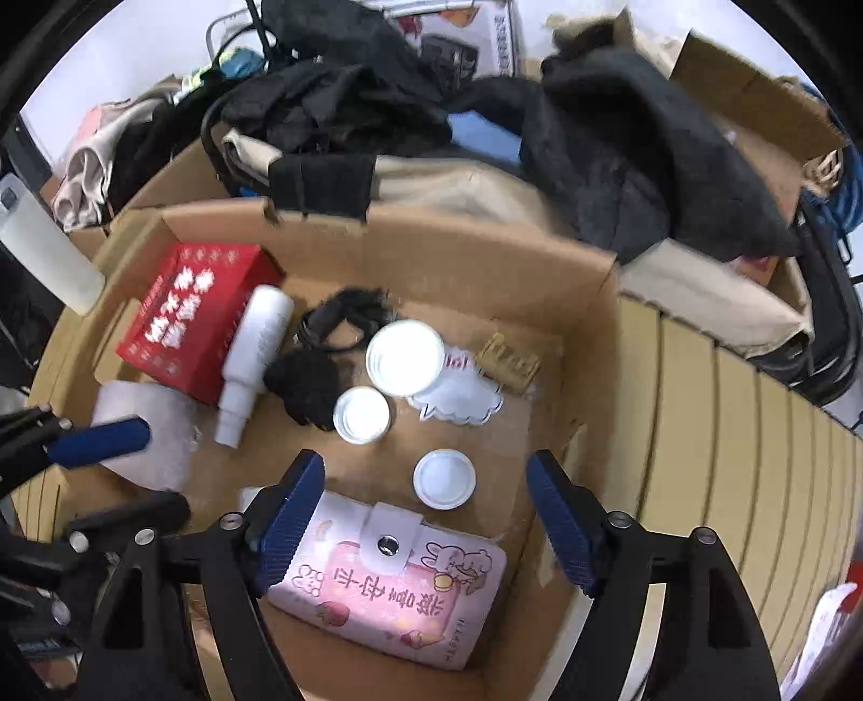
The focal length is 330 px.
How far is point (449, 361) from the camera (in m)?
0.185
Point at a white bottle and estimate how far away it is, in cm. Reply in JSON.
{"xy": [265, 320], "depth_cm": 17.4}
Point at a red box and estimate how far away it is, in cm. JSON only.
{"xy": [178, 339], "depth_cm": 16.7}
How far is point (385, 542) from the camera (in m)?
0.132
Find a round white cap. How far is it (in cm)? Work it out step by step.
Position in the image: (445, 475)
Edge pixels: (413, 479), (475, 479)
Apparent span = 475 - 413 = 62 px
Real span: about 3.1 cm
Distance from the camera = focal length * real span / apparent span = 330 * 3.1 / 62 = 16.5 cm
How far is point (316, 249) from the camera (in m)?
0.177
